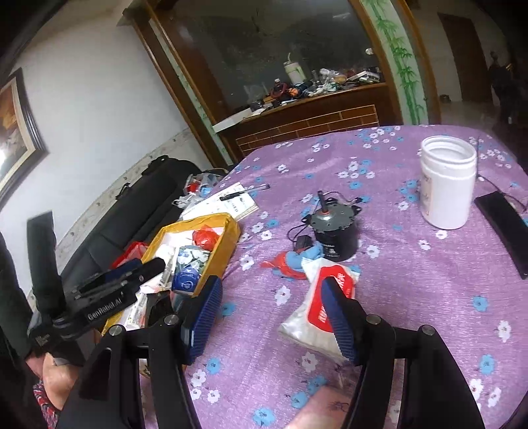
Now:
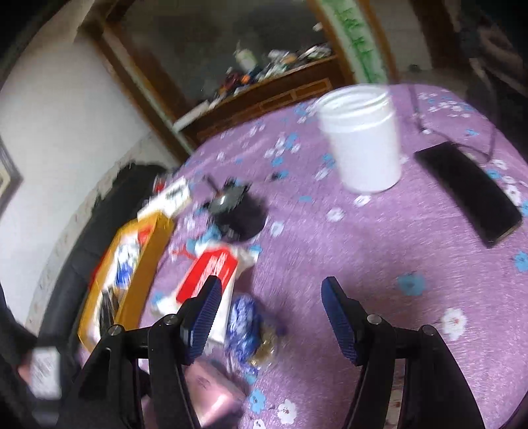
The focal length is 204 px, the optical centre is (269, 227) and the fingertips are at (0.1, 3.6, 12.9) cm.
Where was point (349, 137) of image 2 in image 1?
[447, 183]
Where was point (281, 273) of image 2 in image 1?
[385, 293]
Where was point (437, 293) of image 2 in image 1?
[495, 310]
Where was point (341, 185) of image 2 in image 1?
[423, 219]
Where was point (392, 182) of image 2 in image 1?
[463, 222]
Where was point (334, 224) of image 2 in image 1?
[427, 252]
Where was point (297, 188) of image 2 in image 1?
[384, 215]
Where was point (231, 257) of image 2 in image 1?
[348, 277]
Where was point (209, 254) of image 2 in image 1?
[328, 271]
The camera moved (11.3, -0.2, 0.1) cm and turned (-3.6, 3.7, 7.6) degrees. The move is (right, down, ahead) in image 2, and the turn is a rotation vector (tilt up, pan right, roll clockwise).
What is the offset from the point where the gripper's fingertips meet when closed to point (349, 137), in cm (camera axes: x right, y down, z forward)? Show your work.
In image 1: (447, 183)
Lens distortion: too large to triangulate
Estimated depth ≈ 16.9 cm
Right of the camera ≈ 7.6 cm
Down from the camera ≈ -8.5 cm
Offset = (right, down, depth) − fingertips = (7.6, -8.5, 16.9) − (0.1, 3.6, 12.9) = (7.5, -12.1, 4.0) cm
If I closed now, would that point be between the fingertips? no
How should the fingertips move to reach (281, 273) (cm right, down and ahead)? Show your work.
In image 1: (385, 293)
Lens distortion: too large to triangulate
Estimated depth ≈ 20.2 cm
Right of the camera = (x − centre x) × depth / focal length = (281 − 269) × 20.2 / 204 = 1.2 cm
Down from the camera = (y − centre y) × depth / focal length = (273 − 227) × 20.2 / 204 = 4.6 cm
Offset = (right, down, depth) − fingertips = (1.2, 4.6, 20.2) − (0.1, 3.6, 12.9) = (1.1, 1.0, 7.3) cm
If I closed now, would that point be between the fingertips? no
